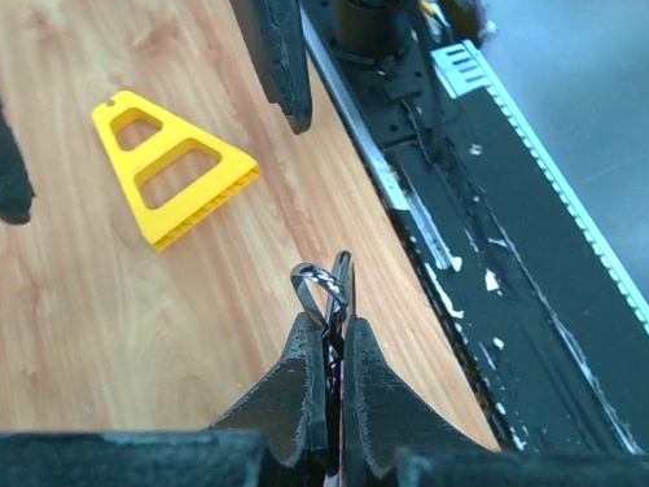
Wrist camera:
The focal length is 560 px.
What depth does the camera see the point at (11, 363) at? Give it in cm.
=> I'd estimate 36.7 centimeters.
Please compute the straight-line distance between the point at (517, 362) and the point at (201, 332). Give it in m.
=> Just about 0.210 meters.
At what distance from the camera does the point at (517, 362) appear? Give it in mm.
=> Estimated at 362 millimeters.
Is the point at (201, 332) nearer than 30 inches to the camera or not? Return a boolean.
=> True
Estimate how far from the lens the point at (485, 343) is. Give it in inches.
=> 14.5 inches.
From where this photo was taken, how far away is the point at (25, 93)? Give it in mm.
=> That's 461 millimeters.
